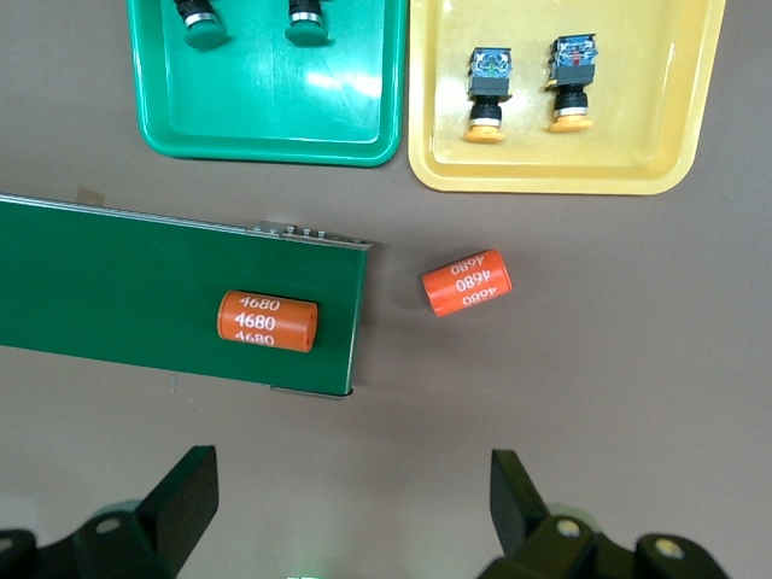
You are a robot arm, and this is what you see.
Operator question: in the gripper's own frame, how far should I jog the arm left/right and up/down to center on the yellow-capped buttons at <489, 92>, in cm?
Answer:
Right: 10.3 centimetres / up: 20.7 centimetres.
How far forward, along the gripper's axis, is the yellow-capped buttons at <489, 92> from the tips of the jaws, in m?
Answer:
0.277 metres.
